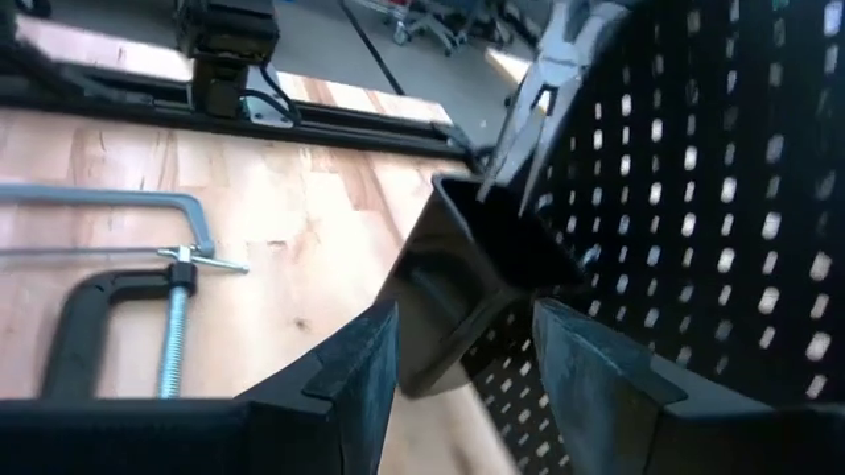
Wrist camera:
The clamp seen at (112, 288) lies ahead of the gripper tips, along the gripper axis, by 181 millimetres.
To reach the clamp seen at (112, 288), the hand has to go left.
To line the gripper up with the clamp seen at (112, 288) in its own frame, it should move 240 millimetres to the left and 87 millimetres down.
